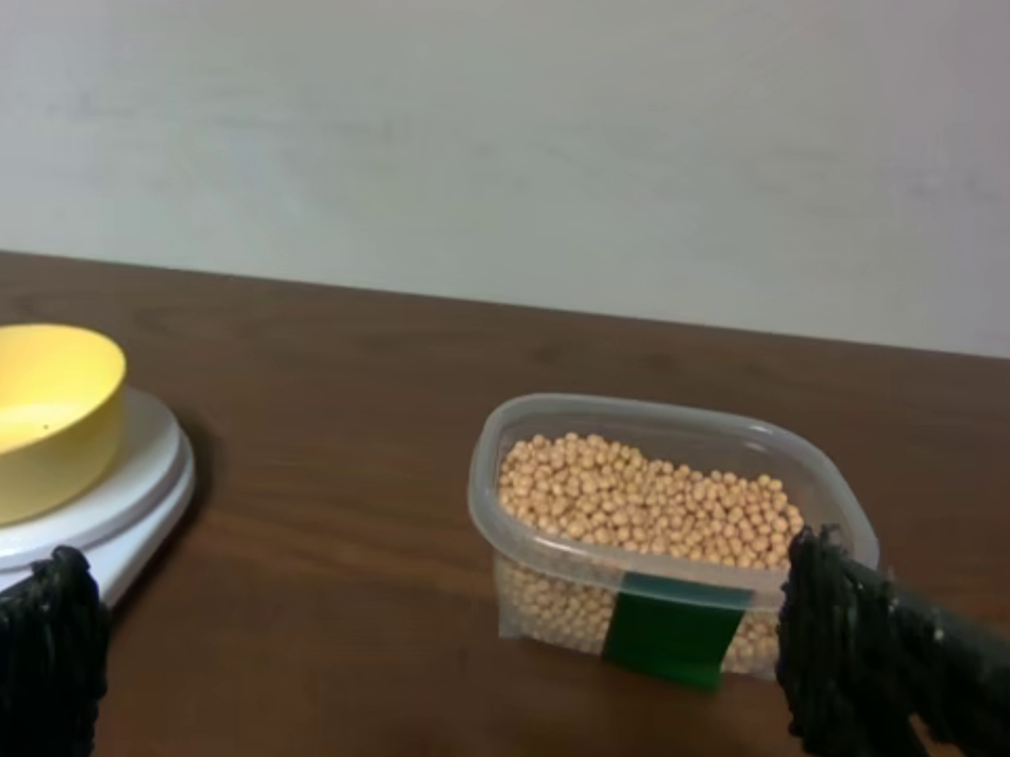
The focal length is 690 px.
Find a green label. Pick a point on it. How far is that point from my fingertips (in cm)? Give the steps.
Where the fingertips would meet: at (428, 625), depth: about 9.5 cm
Green label: at (672, 631), depth: about 26.2 cm
Ahead = object depth - fingertip depth = 26.2 - 9.5 = 16.7 cm
Right of the fingertips: about 9.4 cm
Down from the fingertips: about 6.4 cm
Straight-line distance = sqrt(ahead^2 + right^2 + down^2) = sqrt(16.7^2 + 9.4^2 + 6.4^2) = 20.2 cm
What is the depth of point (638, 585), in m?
0.245
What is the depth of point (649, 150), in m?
0.528
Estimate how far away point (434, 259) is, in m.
0.602
